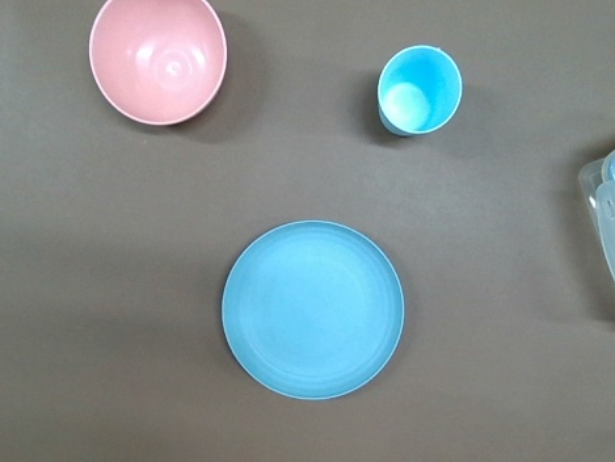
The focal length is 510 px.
### Planning a pinch grasp: is the blue plate at column 314, row 303 narrower than the 4 inches finger gap? Reply YES or NO.
NO

